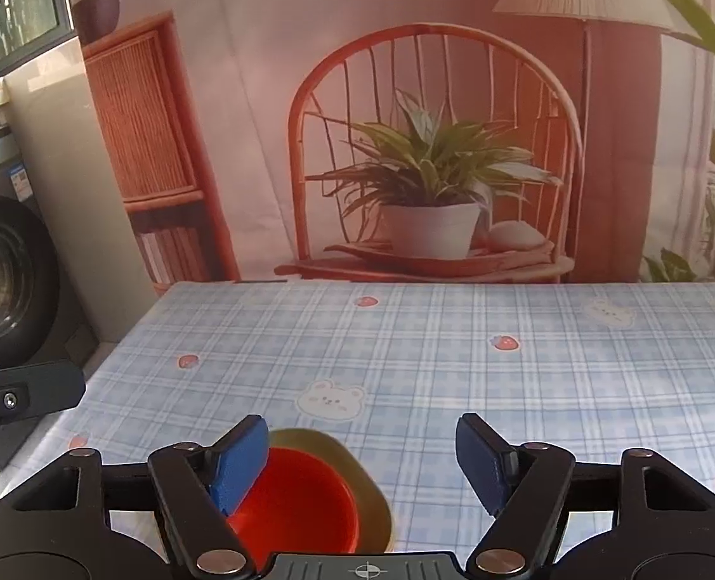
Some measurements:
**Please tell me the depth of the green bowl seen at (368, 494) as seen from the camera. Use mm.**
It's roughly 301 mm from the lens.

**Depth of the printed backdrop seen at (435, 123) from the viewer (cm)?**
I'd estimate 59.6 cm.

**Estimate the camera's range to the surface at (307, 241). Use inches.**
About 29.2 in from the camera.

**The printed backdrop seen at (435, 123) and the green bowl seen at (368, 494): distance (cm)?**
I'd say 47.4 cm.

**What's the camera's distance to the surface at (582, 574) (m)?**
The camera is 0.049 m from the surface at (582, 574).

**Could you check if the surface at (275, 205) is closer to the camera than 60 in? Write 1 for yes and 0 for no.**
1

